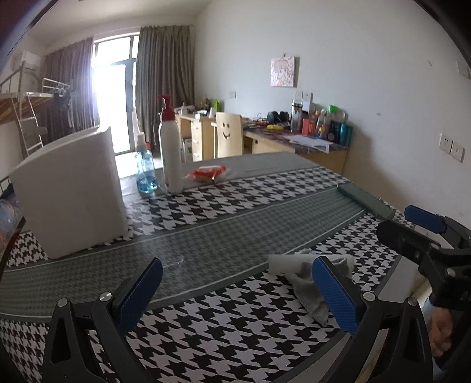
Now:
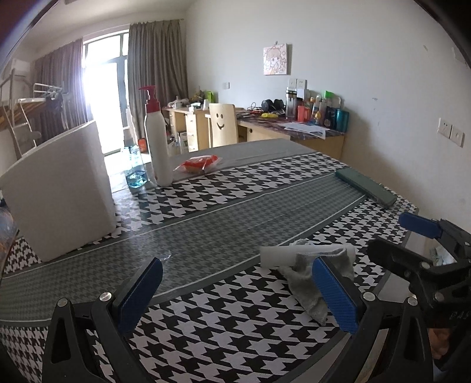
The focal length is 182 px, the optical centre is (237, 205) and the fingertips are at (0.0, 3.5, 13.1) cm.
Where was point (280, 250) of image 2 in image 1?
[286, 258]
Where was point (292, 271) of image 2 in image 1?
[297, 277]
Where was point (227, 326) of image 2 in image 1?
[238, 325]
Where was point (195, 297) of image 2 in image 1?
[207, 299]
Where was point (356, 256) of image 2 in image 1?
[355, 266]
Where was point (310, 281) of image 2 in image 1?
[314, 285]
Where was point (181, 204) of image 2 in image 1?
[192, 211]
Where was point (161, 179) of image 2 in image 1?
[172, 186]
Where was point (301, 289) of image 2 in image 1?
[305, 293]
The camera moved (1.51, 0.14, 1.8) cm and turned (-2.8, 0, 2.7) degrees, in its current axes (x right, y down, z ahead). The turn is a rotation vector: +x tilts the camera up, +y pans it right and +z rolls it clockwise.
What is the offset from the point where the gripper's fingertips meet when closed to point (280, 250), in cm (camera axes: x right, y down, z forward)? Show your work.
Match in image 1: (286, 258)
Lens distortion: small
Without the rotation = (286, 258) rotated by (2.8, 0, -2.7) degrees = (288, 246)
Disparity in x = 288 − 280 = 8 px, too small to triangulate
Depth by eye ≈ 18.1 cm
Right of the camera ≈ 4.5 cm
Down from the camera ≈ 4.7 cm
Offset = (right, down, depth) − fingertips = (4.5, 4.7, 18.1) − (0.0, 3.5, 13.1) = (4.5, 1.2, 5.0) cm
Between the fingers? no
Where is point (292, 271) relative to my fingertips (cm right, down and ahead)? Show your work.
Match in image 1: (297, 277)
Lens distortion: small
Without the rotation = (297, 277) rotated by (2.8, 0, -2.7) degrees = (299, 264)
Disparity in x = 299 − 292 = 7 px, too small to triangulate
Depth by eye ≈ 16.4 cm
Right of the camera ≈ 5.4 cm
Down from the camera ≈ 6.5 cm
Offset = (right, down, depth) − fingertips = (5.4, 6.5, 16.4) − (0.0, 3.5, 13.1) = (5.4, 3.0, 3.3) cm
Between the fingers? no
